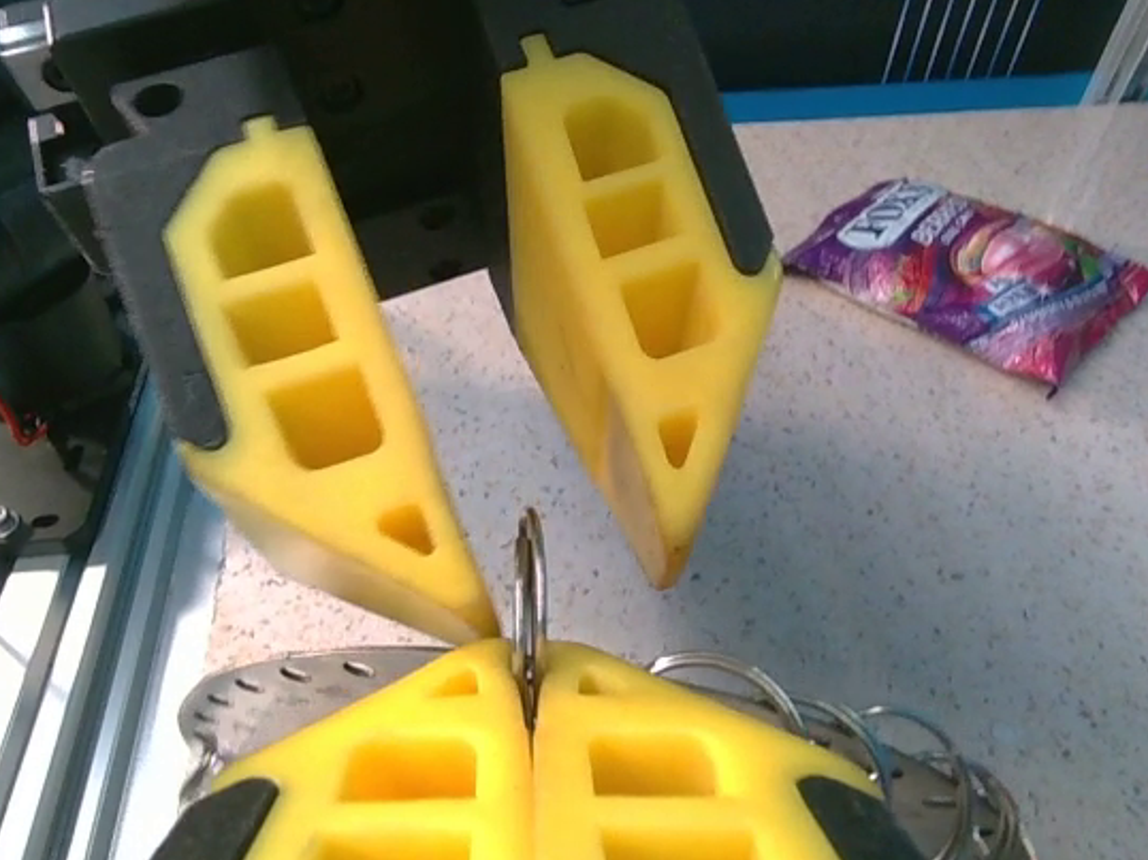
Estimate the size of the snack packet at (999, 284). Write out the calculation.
Actual span ≈ 15.6 cm
Edges: (834, 211), (1105, 332)
Span in pixels = √((1105 − 834)² + (332 − 211)²) = 297 px
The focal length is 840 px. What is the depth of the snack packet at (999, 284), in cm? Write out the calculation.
Depth = focal length × actual span ÷ span in pixels = 840 × 15.6 ÷ 297 = 44.1 cm
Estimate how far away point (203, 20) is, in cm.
10.7
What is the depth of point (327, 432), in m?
0.097
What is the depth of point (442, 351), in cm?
43.4
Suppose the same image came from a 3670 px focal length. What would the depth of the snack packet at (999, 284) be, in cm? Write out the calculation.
Depth = focal length × actual span ÷ span in pixels = 3670 × 15.6 ÷ 297 = 192.8 cm
